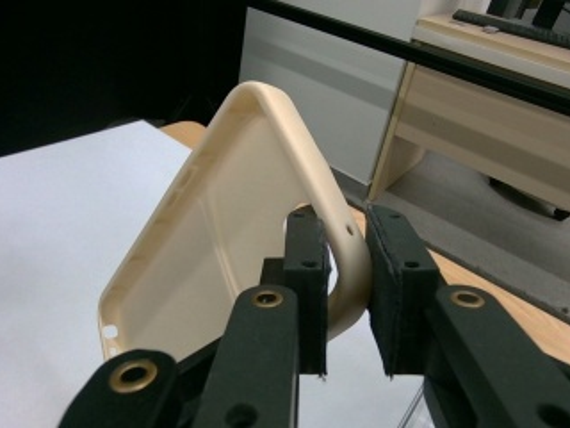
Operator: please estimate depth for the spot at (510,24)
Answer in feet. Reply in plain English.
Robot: The camera sees the spot at (510,24) at a depth of 4 ft.
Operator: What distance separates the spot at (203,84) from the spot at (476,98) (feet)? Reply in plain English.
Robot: Measured point to point, the spot at (203,84) and the spot at (476,98) are 3 ft apart.
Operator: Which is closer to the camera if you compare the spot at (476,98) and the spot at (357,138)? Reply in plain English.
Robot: Of the spot at (476,98) and the spot at (357,138), nearest the camera position is the spot at (476,98).
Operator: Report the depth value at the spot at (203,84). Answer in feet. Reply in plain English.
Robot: From where the picture was taken, the spot at (203,84) is about 5 ft away.
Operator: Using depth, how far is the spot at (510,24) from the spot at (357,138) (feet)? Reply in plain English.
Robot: Taking depth into account, the spot at (510,24) and the spot at (357,138) are 2 ft apart.
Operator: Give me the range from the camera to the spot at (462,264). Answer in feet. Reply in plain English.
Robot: In camera coordinates, the spot at (462,264) has a depth of 5 ft.
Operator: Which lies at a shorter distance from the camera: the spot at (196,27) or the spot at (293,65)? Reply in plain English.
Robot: Between the spot at (196,27) and the spot at (293,65), the lens is nearest to the spot at (196,27).
